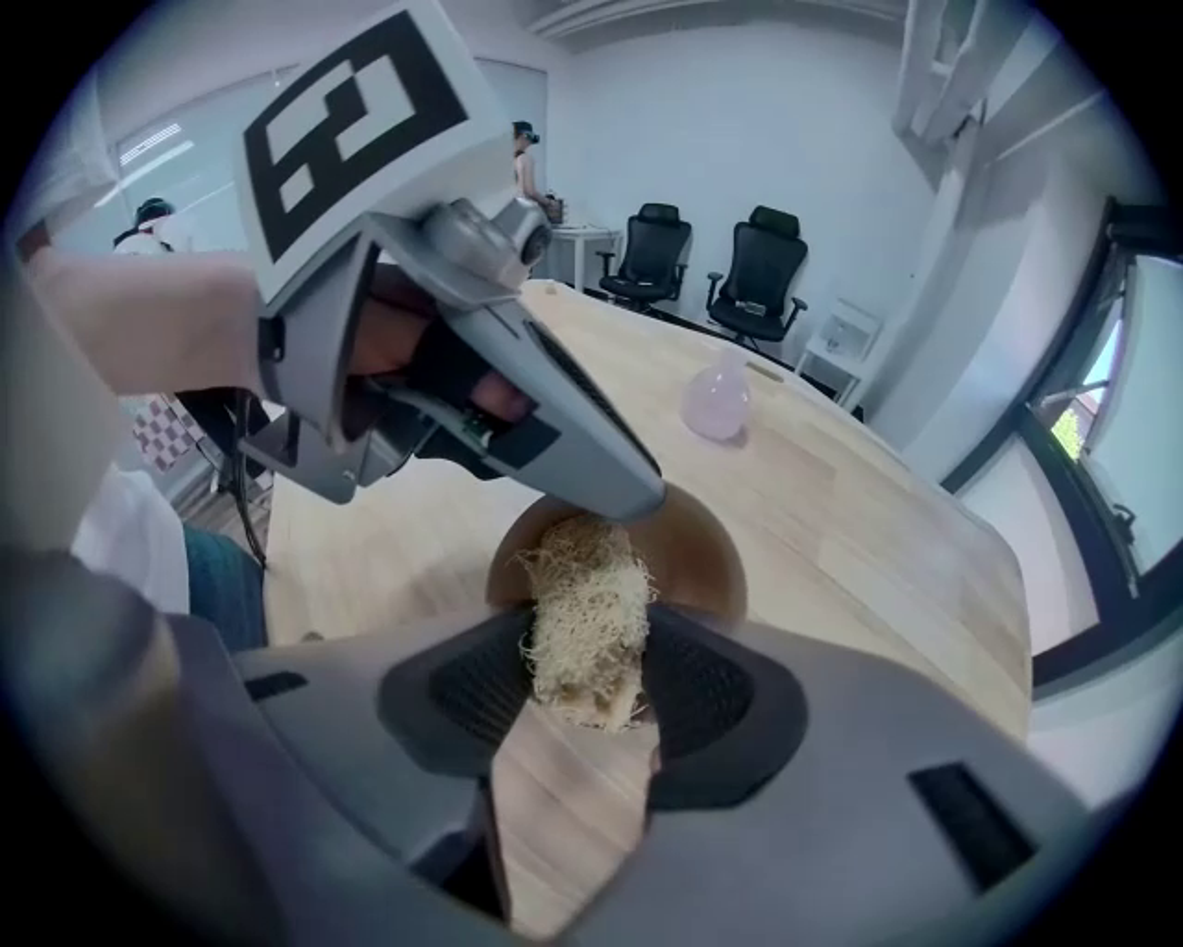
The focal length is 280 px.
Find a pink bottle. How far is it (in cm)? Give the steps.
Position in the image: (716, 396)
Opposite edges: (692, 430), (744, 377)
Size in the image = sqrt((744 - 692)^2 + (430 - 377)^2) = 74 px
True size ≈ 8.2 cm
Distance from the camera = focal length * true size / size in the image = 280 * 8.2 / 74 = 31.0 cm
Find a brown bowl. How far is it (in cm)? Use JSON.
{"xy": [684, 570], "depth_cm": 12.6}
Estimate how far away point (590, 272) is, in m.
2.294
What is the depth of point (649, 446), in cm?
28.9
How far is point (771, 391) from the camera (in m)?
0.388
